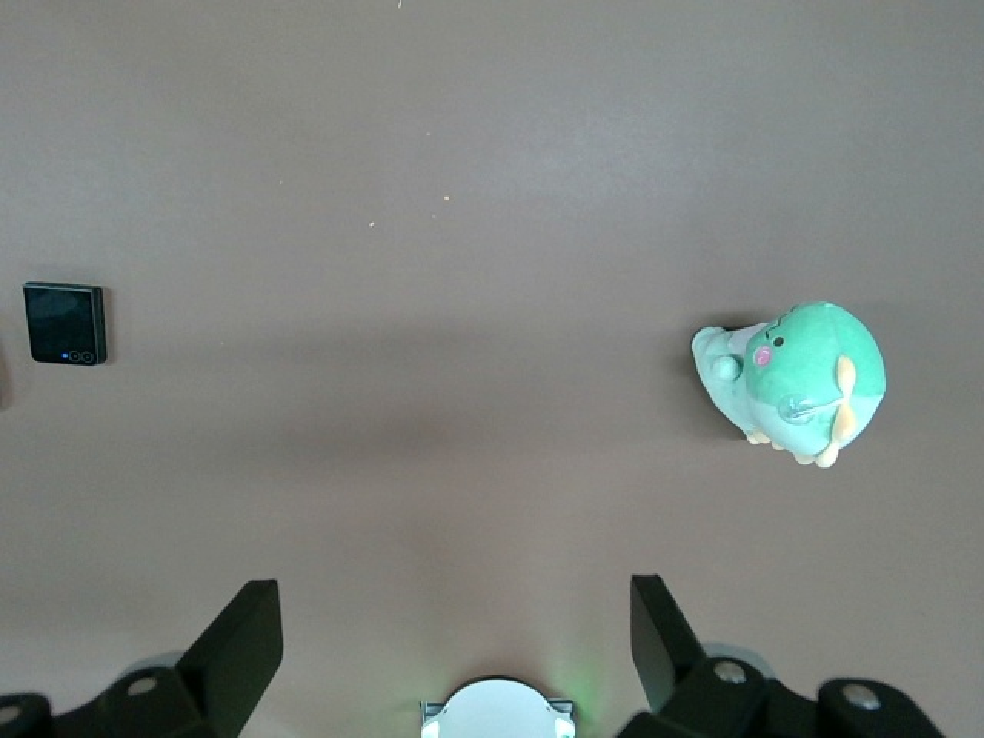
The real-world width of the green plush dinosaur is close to 6 in.
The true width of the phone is 3 in.
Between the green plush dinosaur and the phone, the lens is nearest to the green plush dinosaur.
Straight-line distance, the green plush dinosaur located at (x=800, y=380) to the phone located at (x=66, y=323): 27 in.
